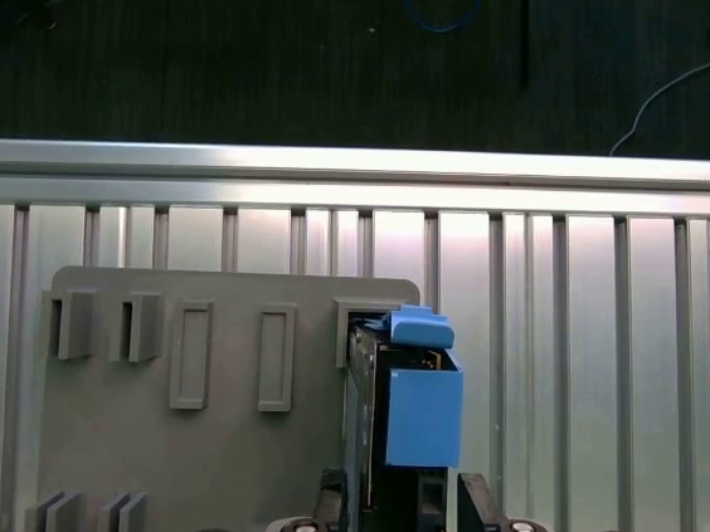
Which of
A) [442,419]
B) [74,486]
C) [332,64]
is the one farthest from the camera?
[332,64]

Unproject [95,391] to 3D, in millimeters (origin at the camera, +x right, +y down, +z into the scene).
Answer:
(-144, 70, 276)

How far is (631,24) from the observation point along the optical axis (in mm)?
1169

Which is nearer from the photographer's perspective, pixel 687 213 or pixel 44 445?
pixel 44 445

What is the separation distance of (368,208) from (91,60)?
1.074 meters

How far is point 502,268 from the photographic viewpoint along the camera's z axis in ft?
0.985

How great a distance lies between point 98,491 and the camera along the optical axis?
27.3cm

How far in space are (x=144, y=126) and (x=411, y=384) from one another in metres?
1.120

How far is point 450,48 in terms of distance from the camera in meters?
1.138

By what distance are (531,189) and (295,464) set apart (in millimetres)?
215

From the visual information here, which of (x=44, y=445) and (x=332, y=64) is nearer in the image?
(x=44, y=445)

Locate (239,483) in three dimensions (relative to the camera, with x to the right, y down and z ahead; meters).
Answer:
(-0.064, 0.121, 0.276)

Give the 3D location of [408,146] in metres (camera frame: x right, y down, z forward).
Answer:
(0.119, -0.266, 1.109)

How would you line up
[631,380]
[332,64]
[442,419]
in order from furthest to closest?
[332,64] → [631,380] → [442,419]

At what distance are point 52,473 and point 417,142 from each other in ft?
3.189

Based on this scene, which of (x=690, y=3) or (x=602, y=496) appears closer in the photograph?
(x=602, y=496)

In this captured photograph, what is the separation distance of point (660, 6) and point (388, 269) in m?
1.299

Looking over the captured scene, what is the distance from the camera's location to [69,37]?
1104mm

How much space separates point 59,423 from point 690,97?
139.4 centimetres

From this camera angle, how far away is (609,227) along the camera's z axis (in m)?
0.303

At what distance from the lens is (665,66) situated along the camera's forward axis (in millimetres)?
1162

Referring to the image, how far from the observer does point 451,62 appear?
113.4cm

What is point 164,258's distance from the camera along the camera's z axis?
291 millimetres
